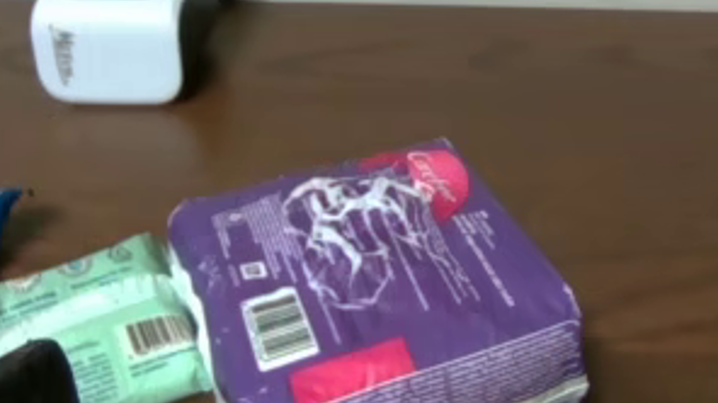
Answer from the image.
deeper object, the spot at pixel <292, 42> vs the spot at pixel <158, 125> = spot at pixel <292, 42>
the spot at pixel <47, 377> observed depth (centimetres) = 10
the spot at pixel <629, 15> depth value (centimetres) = 57
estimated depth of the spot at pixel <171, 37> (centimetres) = 47
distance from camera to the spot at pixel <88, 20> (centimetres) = 47
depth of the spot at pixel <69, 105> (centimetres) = 50
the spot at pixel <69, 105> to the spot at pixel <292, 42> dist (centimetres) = 15
